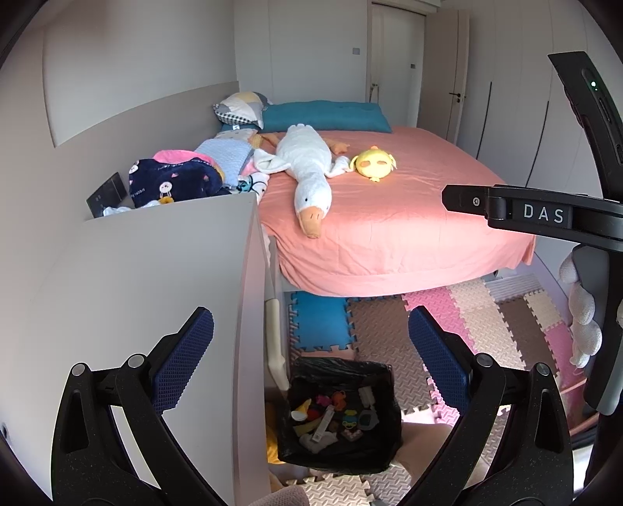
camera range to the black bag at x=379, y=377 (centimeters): 71.3
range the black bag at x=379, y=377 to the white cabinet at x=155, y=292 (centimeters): 73.5
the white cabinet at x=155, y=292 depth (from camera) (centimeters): 25.6
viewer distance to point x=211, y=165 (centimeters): 63.0
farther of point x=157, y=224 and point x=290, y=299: point x=290, y=299
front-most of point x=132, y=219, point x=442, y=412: point x=132, y=219
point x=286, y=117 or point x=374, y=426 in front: point x=374, y=426
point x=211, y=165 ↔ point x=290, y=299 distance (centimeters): 73.1
